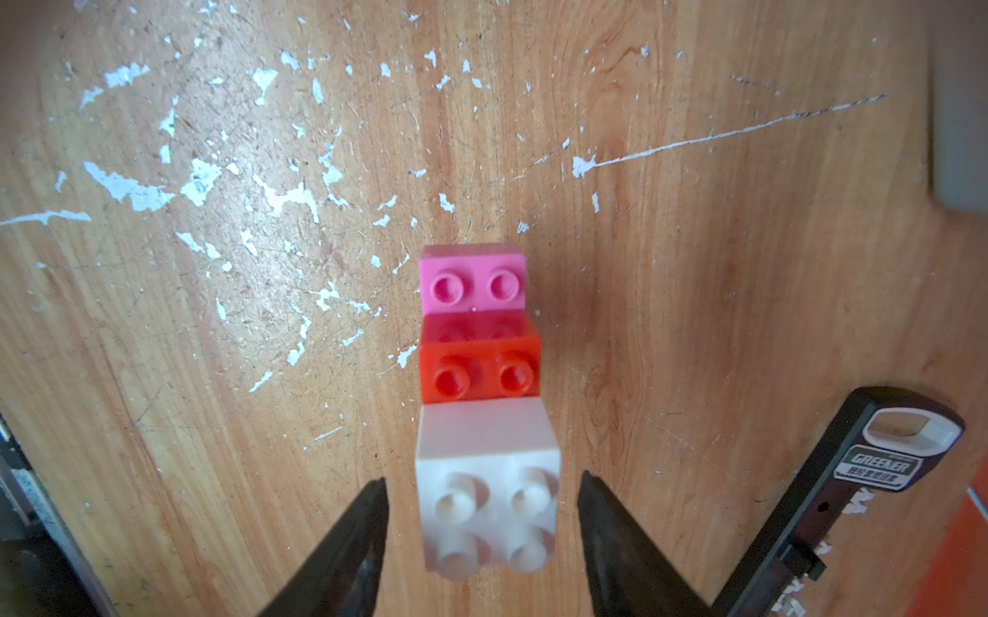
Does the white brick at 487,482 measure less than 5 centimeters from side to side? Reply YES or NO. YES.
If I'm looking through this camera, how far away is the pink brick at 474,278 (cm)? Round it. 10 centimeters.
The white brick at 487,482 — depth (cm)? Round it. 8 centimeters.
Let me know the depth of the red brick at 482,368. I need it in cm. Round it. 9 centimeters.
